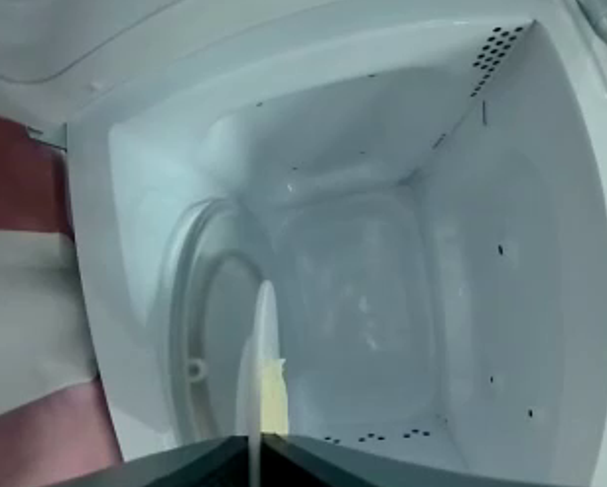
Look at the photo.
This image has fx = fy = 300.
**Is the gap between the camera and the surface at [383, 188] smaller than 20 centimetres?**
No

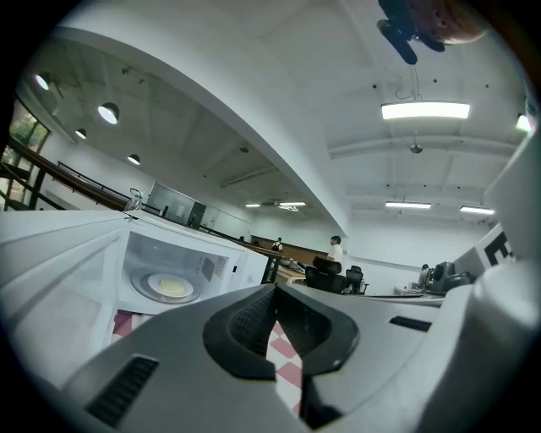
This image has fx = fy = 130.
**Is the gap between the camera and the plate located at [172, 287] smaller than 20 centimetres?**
No

